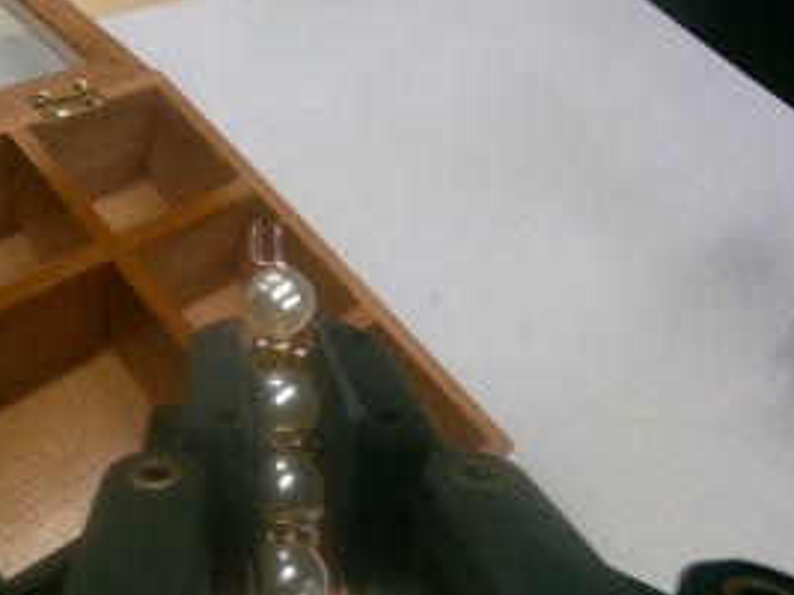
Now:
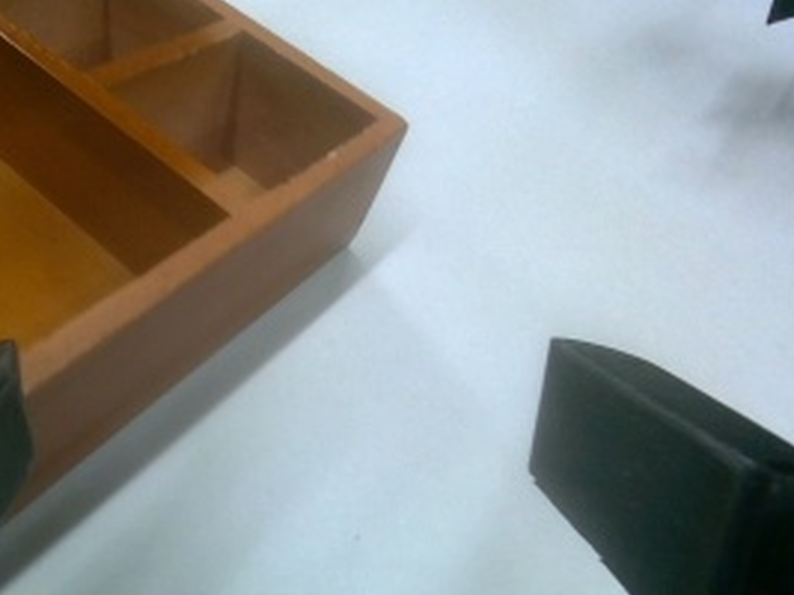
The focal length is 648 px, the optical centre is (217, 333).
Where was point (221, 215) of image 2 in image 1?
hidden
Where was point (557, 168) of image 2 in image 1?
[630, 409]
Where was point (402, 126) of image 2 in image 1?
[510, 447]
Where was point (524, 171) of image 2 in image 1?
[599, 411]
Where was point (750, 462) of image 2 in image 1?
on the gripper
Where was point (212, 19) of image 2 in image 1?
[349, 295]
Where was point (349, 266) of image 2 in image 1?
hidden
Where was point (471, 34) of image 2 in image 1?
[566, 238]
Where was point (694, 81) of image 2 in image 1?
[771, 308]
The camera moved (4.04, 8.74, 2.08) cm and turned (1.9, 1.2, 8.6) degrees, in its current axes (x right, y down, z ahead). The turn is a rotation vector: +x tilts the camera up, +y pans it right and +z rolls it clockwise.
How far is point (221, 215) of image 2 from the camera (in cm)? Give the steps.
Same point in image 1: hidden, so can't triangulate
Depth by eye ≈ 15.2 cm
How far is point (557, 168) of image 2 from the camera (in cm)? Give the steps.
Same point in image 1: (630, 409)
Lens distortion: small
Without the rotation = (630, 409) rotated by (-1.9, -1.2, -8.6) degrees = (621, 369)
Disparity in y = 369 − 168 = 201 px
Pixels from centre = 369 − 333 = 36 px
Depth = (focal length × move down − pixels from centre × move ahead) ÷ disparity = (648 × 8.74 − 36 × 2.08) ÷ 201 = (5663.52 − 74.88) ÷ 201 = 5588.64 ÷ 201 = 27.8 cm
